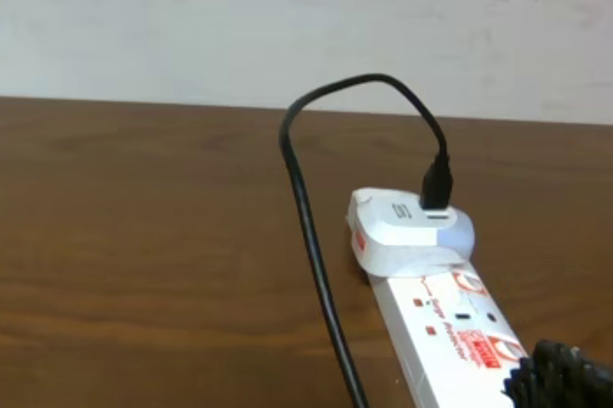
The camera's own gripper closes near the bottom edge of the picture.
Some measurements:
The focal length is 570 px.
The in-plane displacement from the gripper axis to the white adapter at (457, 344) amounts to 122 millimetres right and 124 millimetres down.
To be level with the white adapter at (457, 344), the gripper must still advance 167 millimetres.
